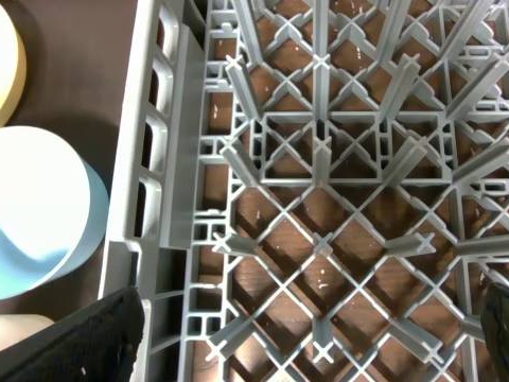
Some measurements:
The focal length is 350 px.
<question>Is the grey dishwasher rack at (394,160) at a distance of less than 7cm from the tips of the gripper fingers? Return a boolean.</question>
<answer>false</answer>
